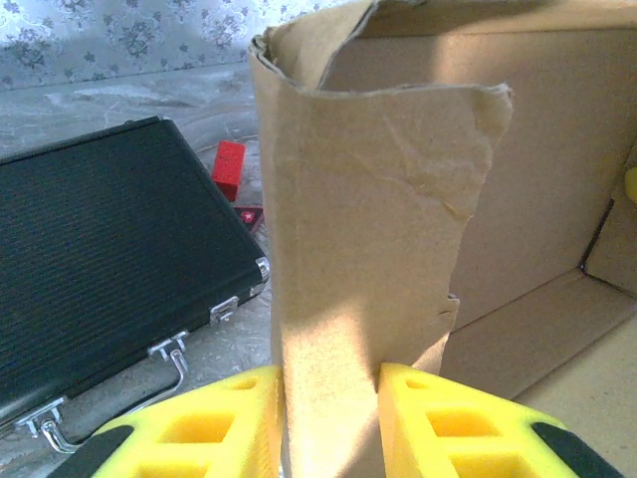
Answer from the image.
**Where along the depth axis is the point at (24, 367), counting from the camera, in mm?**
258 millimetres.

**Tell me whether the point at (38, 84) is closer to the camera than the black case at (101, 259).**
No.

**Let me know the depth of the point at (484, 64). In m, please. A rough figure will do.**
0.13 metres.

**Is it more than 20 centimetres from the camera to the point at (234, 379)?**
No.

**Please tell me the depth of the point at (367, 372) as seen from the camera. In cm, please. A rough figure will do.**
9 centimetres.

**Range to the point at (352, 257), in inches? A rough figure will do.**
3 inches.

